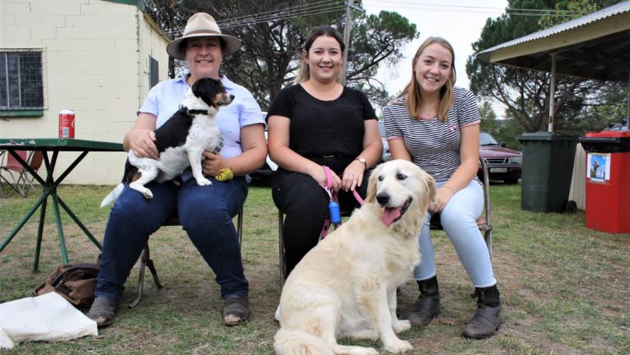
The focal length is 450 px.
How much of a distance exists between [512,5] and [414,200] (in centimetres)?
2427

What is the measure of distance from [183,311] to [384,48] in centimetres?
2028

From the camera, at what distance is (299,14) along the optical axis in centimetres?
1905

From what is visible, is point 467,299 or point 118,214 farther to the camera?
point 467,299

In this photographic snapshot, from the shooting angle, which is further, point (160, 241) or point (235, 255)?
point (160, 241)

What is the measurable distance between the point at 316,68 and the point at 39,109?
28.7 feet

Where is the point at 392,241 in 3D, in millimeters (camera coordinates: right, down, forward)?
(411, 343, 2404)

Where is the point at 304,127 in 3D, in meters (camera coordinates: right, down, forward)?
(-0.07, -0.34, 3.08)

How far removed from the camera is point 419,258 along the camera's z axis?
2508 millimetres

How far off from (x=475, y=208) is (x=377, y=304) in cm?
90

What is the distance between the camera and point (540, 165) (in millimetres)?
6992

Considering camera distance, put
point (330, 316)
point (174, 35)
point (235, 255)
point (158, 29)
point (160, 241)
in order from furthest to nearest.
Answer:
point (174, 35)
point (158, 29)
point (160, 241)
point (235, 255)
point (330, 316)

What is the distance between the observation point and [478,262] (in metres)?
2.61

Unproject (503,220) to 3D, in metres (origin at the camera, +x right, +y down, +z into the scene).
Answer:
(2.69, 0.61, 6.45)

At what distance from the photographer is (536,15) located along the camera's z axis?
21188 mm

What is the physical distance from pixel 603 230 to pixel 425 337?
4376mm

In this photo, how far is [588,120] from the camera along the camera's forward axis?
21875mm

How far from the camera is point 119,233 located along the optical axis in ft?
8.56

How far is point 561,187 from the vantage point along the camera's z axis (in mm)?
7039

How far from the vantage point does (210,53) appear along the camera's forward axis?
122 inches

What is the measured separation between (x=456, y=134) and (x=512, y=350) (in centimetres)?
133

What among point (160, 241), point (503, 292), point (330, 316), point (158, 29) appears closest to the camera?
point (330, 316)

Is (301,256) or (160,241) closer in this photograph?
(301,256)
